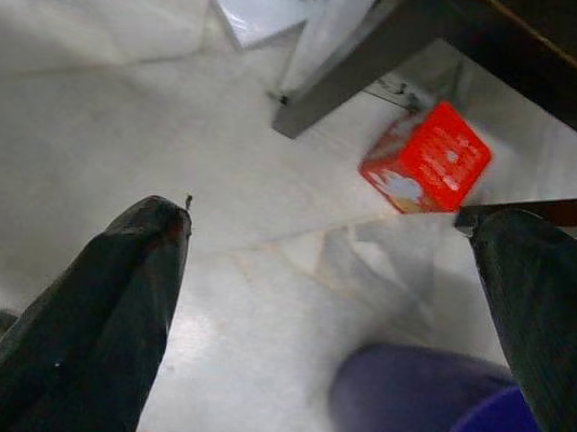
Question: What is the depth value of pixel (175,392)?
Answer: Around 61.7 cm

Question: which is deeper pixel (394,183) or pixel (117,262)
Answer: Pixel (394,183)

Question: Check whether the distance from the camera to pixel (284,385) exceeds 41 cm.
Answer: Yes

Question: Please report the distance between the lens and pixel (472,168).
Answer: Around 60.2 cm

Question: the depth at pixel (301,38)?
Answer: Around 62.5 cm

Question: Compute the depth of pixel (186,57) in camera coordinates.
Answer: Around 61.5 cm

